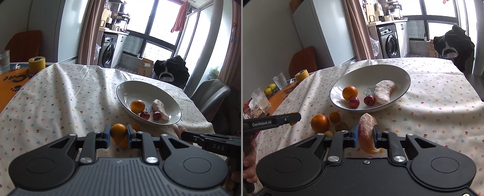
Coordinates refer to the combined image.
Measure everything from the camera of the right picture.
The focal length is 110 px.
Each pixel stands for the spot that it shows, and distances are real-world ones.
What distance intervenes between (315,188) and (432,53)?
8.333 ft

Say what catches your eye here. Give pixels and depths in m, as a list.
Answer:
- pomelo segment (366, 133): 0.121 m

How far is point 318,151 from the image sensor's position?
7.0 centimetres

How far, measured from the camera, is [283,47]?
97.2cm

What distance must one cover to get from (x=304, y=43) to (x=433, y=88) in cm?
140.9

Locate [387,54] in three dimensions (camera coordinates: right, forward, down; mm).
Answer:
(343, 1707, -733)

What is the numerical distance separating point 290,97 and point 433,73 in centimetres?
56.7

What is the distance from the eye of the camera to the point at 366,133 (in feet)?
0.395

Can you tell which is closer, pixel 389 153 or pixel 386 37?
pixel 389 153

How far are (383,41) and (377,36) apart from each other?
0.496 feet

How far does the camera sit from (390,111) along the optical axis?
0.236 meters

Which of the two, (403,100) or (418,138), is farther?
(403,100)

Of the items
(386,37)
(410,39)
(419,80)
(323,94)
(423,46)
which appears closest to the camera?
(419,80)

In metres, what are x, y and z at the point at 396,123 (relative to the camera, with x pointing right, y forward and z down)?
(0.058, 0.208, 0.046)

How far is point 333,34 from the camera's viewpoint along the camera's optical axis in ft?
3.067

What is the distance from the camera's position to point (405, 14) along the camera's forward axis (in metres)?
2.024

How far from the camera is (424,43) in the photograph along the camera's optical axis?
6.896ft

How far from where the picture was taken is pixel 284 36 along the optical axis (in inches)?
36.14
